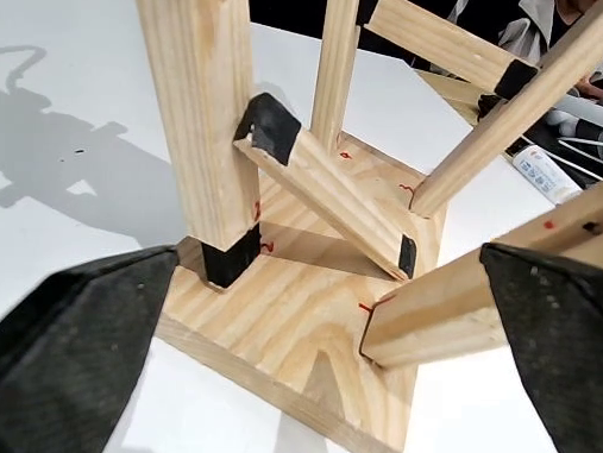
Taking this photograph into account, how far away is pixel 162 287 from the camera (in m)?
0.093

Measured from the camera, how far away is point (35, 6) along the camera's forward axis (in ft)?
1.199

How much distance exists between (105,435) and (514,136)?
0.257 m

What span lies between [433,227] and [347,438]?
0.541 ft

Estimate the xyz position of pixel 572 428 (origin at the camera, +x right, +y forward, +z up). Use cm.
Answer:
(4.9, 6.1, -3.6)

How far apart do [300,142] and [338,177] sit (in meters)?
0.027

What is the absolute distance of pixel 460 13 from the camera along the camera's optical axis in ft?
3.060

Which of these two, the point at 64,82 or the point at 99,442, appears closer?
the point at 99,442

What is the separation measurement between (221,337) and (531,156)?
45.5 centimetres

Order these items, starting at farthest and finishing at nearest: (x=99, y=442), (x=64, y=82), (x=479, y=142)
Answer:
(x=64, y=82) > (x=479, y=142) > (x=99, y=442)

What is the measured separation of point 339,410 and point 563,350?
0.107 m

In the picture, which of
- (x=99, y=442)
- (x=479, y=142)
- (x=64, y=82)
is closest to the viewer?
(x=99, y=442)

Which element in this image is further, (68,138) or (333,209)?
(68,138)

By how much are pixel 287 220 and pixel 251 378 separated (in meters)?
0.093

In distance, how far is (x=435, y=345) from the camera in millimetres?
140

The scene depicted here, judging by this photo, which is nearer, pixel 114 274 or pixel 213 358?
pixel 114 274

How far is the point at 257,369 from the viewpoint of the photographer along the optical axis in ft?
0.505

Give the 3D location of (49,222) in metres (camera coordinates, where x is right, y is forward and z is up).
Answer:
(-0.134, 0.203, 0.002)

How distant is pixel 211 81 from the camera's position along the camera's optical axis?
0.375 ft

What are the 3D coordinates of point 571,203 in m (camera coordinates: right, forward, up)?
(0.091, 0.116, 0.008)

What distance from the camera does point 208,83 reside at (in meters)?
0.114

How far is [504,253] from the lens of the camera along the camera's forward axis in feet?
0.279

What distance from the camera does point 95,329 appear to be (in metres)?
0.068
